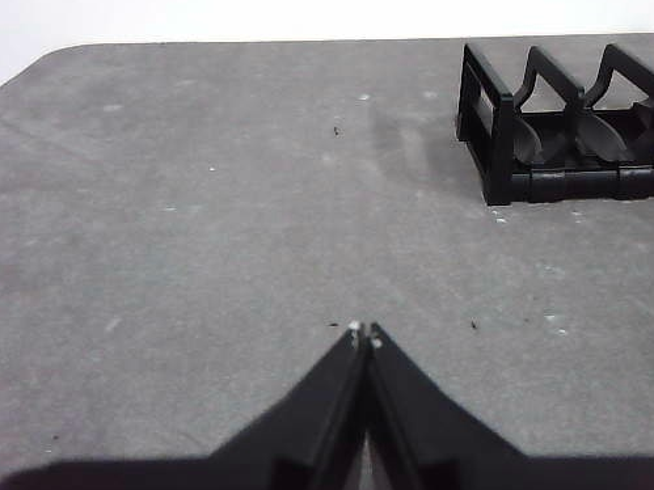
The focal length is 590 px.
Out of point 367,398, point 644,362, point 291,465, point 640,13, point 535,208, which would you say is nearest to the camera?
point 291,465

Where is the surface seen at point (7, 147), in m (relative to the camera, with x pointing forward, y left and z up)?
(0.504, 0.261, 0.080)

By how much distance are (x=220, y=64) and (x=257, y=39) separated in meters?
0.10

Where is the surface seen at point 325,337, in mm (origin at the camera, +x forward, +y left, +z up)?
(304, 1, -47)

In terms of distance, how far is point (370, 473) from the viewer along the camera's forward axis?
0.791ft

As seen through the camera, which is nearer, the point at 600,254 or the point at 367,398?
the point at 367,398

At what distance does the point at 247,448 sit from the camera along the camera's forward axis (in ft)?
0.27

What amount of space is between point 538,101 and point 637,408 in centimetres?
36.4

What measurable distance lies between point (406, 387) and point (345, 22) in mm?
709

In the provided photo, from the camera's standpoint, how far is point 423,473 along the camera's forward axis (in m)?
0.07

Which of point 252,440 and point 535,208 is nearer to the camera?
point 252,440

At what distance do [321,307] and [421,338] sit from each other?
0.06 metres

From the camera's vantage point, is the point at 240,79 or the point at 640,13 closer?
the point at 240,79

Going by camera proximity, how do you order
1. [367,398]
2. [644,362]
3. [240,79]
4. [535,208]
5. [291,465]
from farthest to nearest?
[240,79], [535,208], [644,362], [367,398], [291,465]

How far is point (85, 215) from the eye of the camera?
0.41 meters

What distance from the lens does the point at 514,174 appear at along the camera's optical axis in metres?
0.39

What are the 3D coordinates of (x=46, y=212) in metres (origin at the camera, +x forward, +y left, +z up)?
(0.416, 0.189, 0.022)

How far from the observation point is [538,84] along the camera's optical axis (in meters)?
0.58

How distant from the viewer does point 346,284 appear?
0.34 meters

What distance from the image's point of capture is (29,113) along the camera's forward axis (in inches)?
22.33

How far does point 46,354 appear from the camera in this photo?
0.998 feet

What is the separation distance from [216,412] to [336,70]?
0.46 meters

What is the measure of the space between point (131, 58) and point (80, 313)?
0.46 meters
